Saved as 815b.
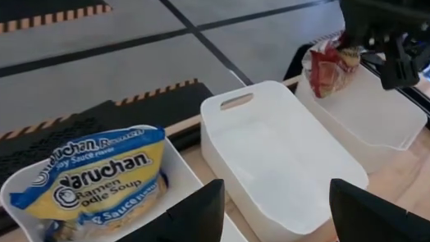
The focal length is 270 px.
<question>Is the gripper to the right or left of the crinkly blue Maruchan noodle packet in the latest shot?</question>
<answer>Right</answer>
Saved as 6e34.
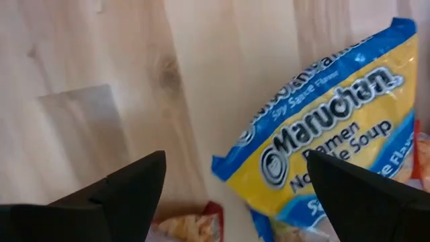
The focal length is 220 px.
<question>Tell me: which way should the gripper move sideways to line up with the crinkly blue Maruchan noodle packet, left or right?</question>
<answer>Right</answer>
